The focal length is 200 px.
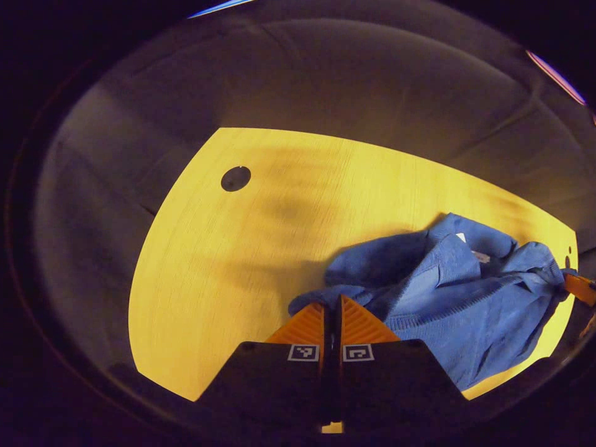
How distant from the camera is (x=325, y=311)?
11.4 centimetres

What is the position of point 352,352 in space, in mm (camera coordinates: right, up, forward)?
(20, -62, 65)

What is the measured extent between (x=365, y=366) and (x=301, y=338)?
41 mm

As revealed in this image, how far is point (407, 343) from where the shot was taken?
0.064 m

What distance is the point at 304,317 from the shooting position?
10.9 cm

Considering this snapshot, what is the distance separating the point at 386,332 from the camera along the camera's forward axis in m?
0.082

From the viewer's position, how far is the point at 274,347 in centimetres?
7.4

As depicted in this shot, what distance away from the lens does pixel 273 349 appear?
0.072m

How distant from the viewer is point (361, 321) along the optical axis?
0.322 feet

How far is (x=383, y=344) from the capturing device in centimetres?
6.7

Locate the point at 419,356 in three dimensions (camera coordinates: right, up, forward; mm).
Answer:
(46, -62, 52)

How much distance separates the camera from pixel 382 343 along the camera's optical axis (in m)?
0.068

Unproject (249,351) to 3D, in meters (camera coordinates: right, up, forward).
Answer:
(-0.025, -0.064, 0.070)
